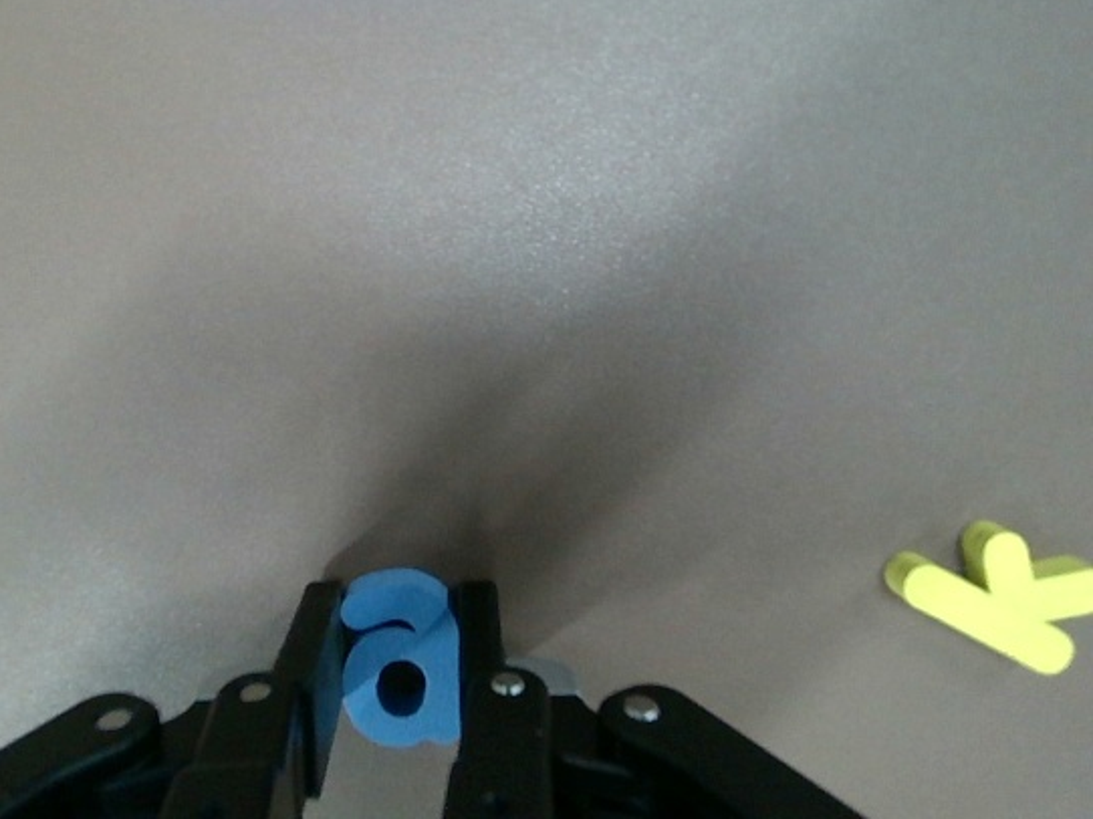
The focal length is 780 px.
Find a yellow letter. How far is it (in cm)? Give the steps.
Pixel: (991, 594)
Endpoints: (968, 638), (1012, 532)
Apparent size = sqrt((1012 - 968)^2 + (638 - 532)^2) = 115 px
Actual size: about 2.1 cm
Distance = focal length * actual size / apparent size = 780 * 2.1 / 115 = 14.2 cm
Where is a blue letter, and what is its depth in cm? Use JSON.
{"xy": [398, 662], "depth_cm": 14.6}
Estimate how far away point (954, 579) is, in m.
0.142
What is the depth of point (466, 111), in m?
0.150
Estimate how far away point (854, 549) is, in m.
0.150
